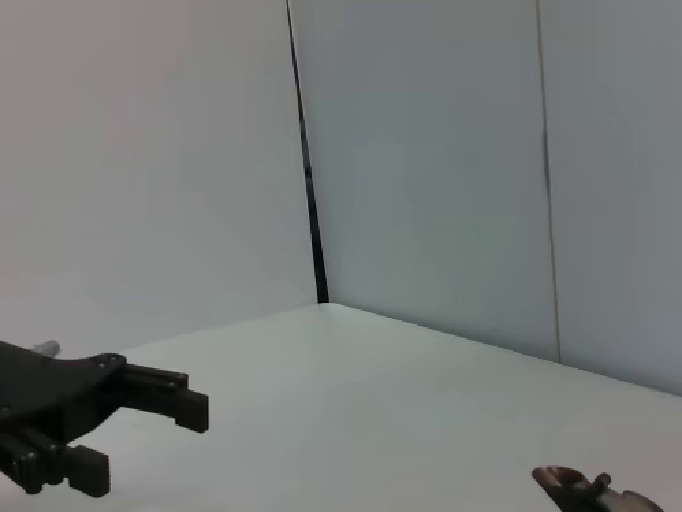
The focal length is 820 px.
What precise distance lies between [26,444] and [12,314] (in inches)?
18.79

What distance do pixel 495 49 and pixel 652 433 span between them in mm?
336

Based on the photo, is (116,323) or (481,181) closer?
(481,181)

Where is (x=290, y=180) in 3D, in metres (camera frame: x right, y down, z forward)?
(-0.060, -0.091, 0.991)

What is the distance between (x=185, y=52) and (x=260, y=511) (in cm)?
55.6

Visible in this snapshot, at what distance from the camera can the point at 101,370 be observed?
0.444 meters

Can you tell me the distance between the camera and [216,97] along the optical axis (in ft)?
3.040

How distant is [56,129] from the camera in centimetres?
83.9

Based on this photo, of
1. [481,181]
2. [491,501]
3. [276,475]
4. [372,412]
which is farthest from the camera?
[481,181]

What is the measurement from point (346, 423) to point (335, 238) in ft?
1.271

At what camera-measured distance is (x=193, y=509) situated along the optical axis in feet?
1.692

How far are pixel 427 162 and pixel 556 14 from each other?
0.210 metres

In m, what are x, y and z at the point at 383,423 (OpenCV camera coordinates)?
(0.032, 0.128, 0.626)

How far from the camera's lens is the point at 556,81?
25.83 inches

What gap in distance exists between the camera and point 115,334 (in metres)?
0.901

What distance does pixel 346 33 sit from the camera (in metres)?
0.875

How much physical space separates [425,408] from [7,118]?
492 mm

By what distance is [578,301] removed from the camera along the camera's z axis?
68.9cm

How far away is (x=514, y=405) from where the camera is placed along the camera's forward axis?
63.4cm

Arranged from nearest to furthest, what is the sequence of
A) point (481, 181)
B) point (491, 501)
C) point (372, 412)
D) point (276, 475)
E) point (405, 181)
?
point (491, 501) < point (276, 475) < point (372, 412) < point (481, 181) < point (405, 181)

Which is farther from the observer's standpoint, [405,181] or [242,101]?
[242,101]

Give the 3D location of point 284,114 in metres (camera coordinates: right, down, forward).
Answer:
(-0.065, -0.165, 0.975)
